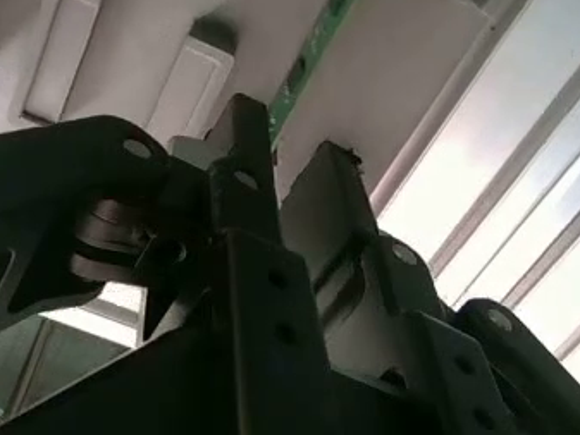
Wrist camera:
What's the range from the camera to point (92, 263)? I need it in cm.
Close to 10.7 centimetres.
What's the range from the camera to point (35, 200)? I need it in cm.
Close to 9.1 centimetres.
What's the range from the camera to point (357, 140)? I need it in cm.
Close to 25.6 centimetres.
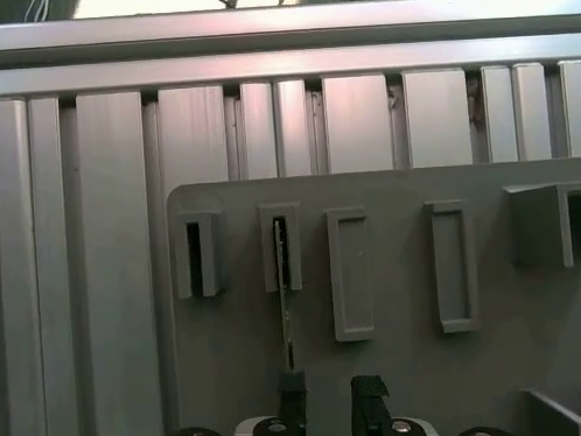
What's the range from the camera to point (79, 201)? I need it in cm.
Close to 22.4 centimetres.
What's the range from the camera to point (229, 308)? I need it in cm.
Close to 21.2 centimetres.
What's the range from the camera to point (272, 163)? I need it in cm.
Close to 22.2 centimetres.
